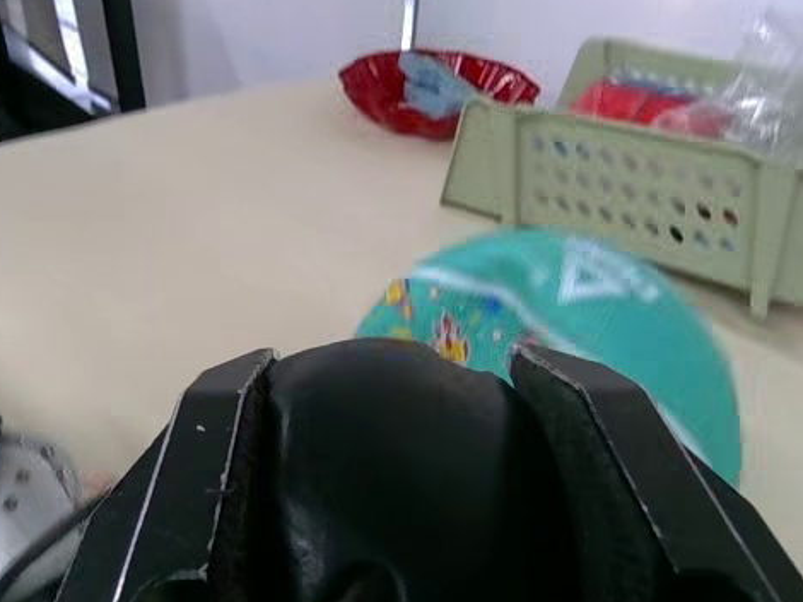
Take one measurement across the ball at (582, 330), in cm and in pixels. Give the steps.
Real size ≈ 13.8 cm
Edge pixels: (417, 264), (736, 392)
Size in the image = √((736 − 417)² + (392 − 264)²) = 344 px
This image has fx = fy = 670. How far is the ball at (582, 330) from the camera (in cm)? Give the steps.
Depth = focal length × real size / size in the image = 670 × 13.8 / 344 = 26.9 cm
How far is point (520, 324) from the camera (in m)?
0.266
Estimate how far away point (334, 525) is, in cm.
6.8
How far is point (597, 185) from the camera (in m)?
0.516
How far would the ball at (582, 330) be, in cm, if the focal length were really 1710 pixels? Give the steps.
Depth = focal length × real size / size in the image = 1710 × 13.8 / 344 = 68.6 cm
